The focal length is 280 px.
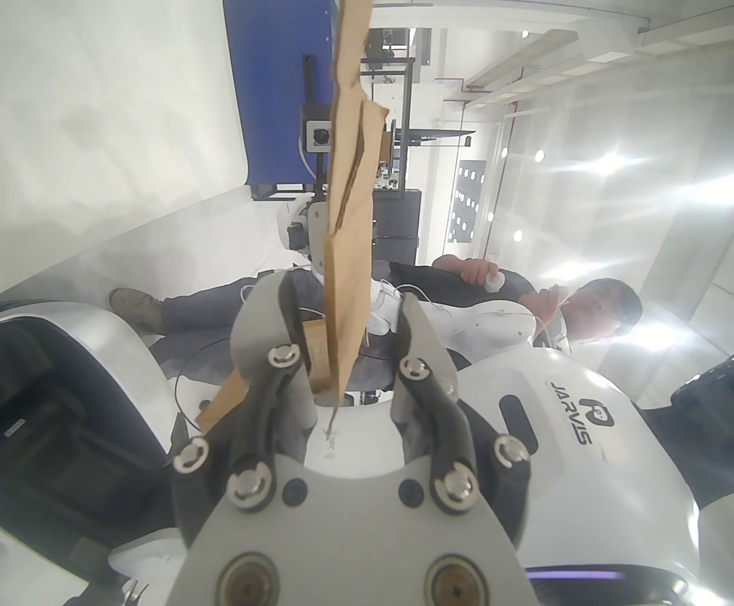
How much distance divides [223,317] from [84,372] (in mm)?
456

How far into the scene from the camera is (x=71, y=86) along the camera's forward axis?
23.8 centimetres

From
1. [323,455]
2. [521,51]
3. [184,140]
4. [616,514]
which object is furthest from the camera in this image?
[521,51]

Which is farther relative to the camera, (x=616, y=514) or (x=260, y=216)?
(x=260, y=216)

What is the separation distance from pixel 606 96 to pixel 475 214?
126.89 inches

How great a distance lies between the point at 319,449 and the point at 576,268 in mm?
6107

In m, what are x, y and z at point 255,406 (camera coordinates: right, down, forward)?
(-0.027, 0.028, 0.074)

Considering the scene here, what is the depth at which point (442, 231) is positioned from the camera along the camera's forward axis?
6.710m

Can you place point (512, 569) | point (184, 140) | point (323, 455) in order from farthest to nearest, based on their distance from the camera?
point (184, 140) > point (323, 455) > point (512, 569)

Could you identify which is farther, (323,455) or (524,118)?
(524,118)

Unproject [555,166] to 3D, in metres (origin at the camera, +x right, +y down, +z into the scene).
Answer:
(4.022, -2.760, 5.327)

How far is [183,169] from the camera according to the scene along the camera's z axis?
1.361ft

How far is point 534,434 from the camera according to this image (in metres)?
0.278

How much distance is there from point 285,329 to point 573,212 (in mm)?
6534

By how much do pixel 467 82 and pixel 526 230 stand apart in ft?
12.327

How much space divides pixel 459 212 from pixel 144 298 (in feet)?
23.401

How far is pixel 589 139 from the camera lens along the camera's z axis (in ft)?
15.005

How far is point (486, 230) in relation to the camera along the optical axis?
706.2 centimetres

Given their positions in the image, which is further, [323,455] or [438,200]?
[438,200]

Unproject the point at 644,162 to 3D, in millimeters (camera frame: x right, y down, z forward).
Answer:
(4273, -2086, 3691)

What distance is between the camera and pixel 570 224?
16.332 ft

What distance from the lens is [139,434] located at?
2.186 ft

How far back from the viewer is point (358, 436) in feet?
1.205
